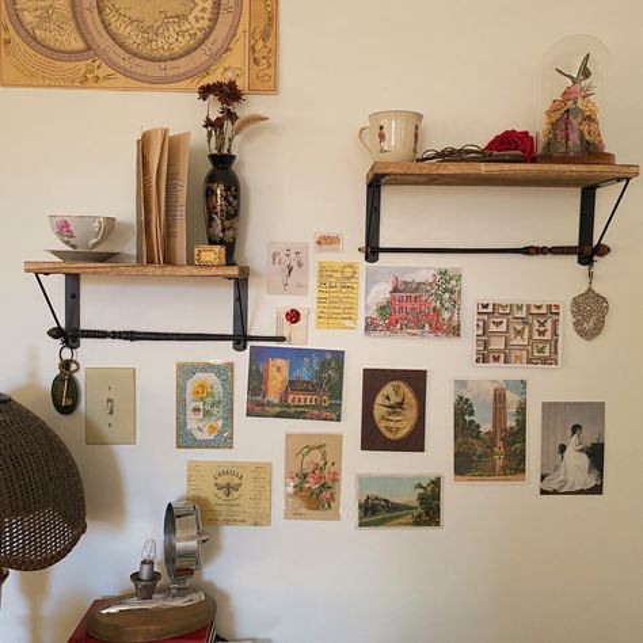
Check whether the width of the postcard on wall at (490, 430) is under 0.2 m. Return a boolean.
true
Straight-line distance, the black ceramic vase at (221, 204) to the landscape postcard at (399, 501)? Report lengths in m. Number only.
0.55
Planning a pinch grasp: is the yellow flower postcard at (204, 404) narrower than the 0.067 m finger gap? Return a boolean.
false
